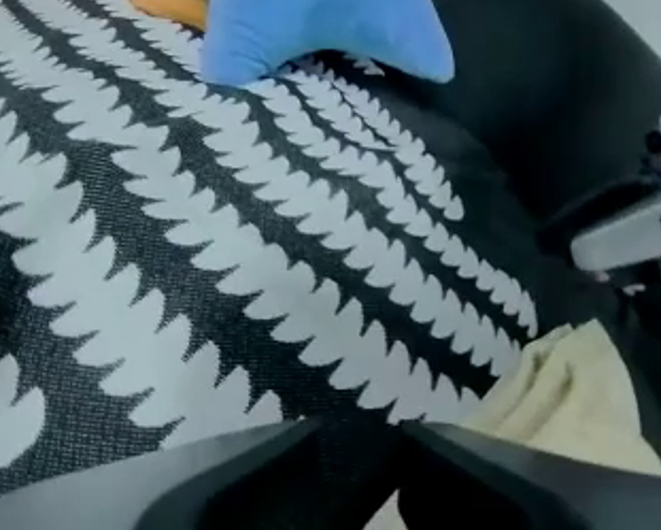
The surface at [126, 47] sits 22.9 centimetres from the camera.
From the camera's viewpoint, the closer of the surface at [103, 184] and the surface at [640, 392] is the surface at [103, 184].
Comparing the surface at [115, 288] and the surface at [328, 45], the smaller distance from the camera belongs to the surface at [115, 288].
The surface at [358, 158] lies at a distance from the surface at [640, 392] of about 42.5 centimetres.
